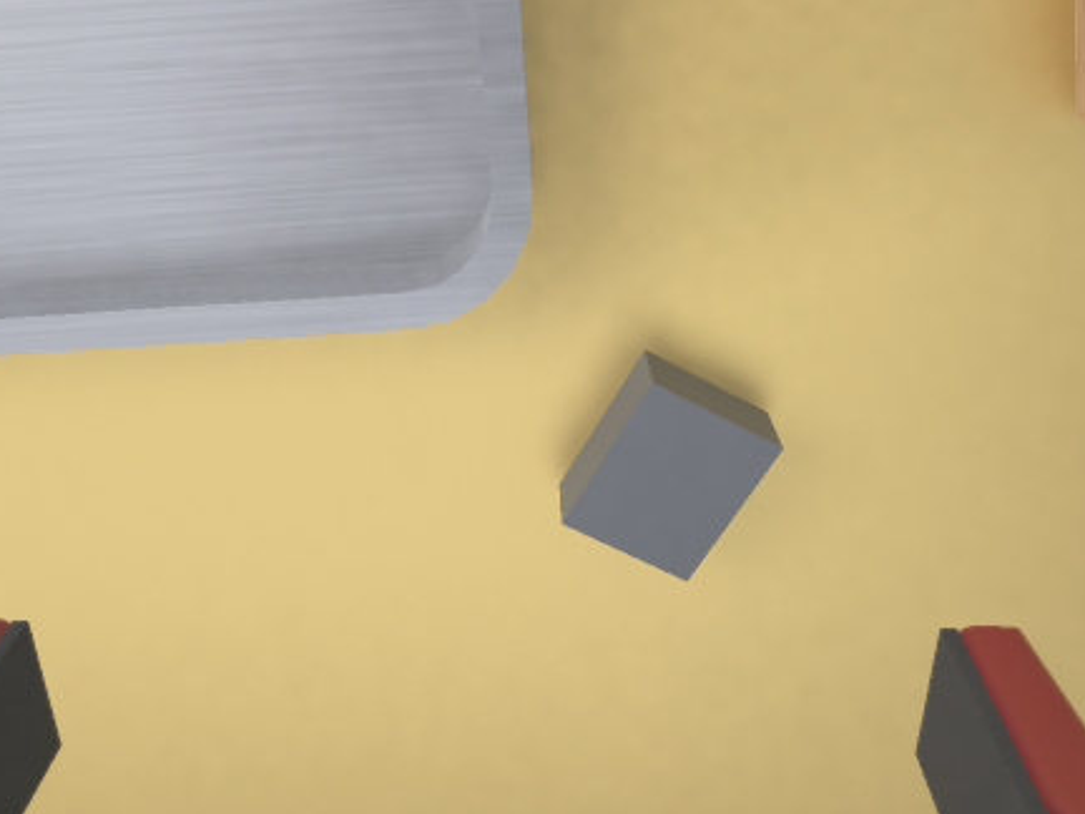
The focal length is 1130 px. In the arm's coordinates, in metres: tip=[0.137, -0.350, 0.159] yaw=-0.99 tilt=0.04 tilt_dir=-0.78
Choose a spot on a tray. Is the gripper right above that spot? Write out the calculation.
Tray: at (177, 38)
Going straight down, the gripper lands at: (501, 312)
Error right in the image ≈ -0.064 m
Error up in the image ≈ 0.060 m
Image right, in the arm's axes = (cos(yaw), sin(yaw)) = (cos(-0.99), sin(-0.99)) = (0.549, -0.836)
Image up, in the arm's axes = (-sin(yaw), cos(yaw)) = (0.836, 0.549)
Move = error right × image right + error up × image up = -0.064 × (0.549, -0.836) + 0.060 × (0.836, 0.549) = (0.015, 0.086) m
New position = tip + move = (0.137, -0.350) + (0.015, 0.086) = (0.152, -0.264) m
Distance to move = √(0.015² + 0.086²) = 0.087 m
Lined up (within 0.02 m)? 0.087 ≥ 0.02, so no
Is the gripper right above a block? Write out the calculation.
Block: at (666, 468)
Going straight down, the gripper lands at: (501, 312)
Error right in the image ≈ 0.036 m
Error up in the image ≈ -0.031 m
Image right, in the arm's axes = (cos(yaw), sin(yaw)) = (cos(-0.99), sin(-0.99)) = (0.549, -0.836)
Image up, in the arm's axes = (-sin(yaw), cos(yaw)) = (0.836, 0.549)
Move = error right × image right + error up × image up = 0.036 × (0.549, -0.836) + (-0.031) × (0.836, 0.549) = (-0.006, -0.047) m
New position = tip + move = (0.137, -0.350) + (-0.006, -0.047) = (0.131, -0.397) m
Distance to move = √((-0.006)² + (-0.047)²) = 0.047 m
Lined up (within 0.02 m)? 0.047 ≥ 0.02, so no
